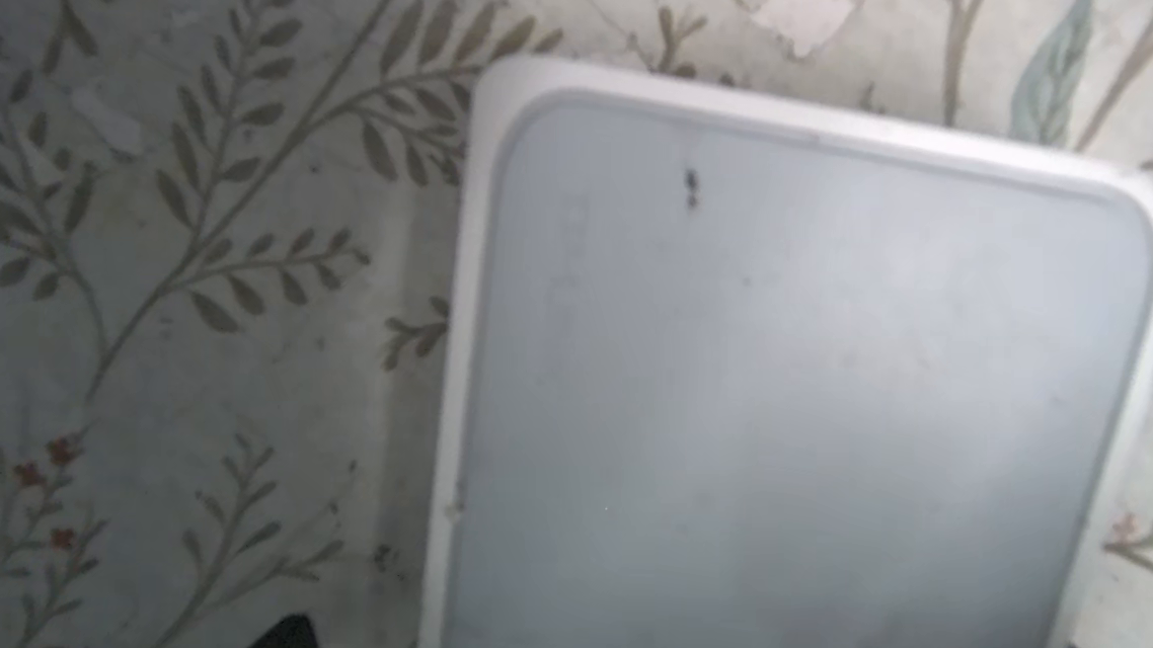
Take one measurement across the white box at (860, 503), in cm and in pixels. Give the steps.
Actual size ≈ 7.2 cm
Edges: (436, 460), (1103, 528)
Size in pixels = √((1103 − 436)² + (528 − 460)²) = 670 px
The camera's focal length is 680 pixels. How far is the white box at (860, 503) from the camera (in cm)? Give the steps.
Depth = focal length × actual size / size in pixels = 680 × 7.2 / 670 = 7.3 cm
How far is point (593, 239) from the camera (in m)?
0.068
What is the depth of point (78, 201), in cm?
9.0
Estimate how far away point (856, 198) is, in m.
0.066
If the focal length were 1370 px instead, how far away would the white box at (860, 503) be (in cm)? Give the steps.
Depth = focal length × actual size / size in pixels = 1370 × 7.2 / 670 = 14.7 cm
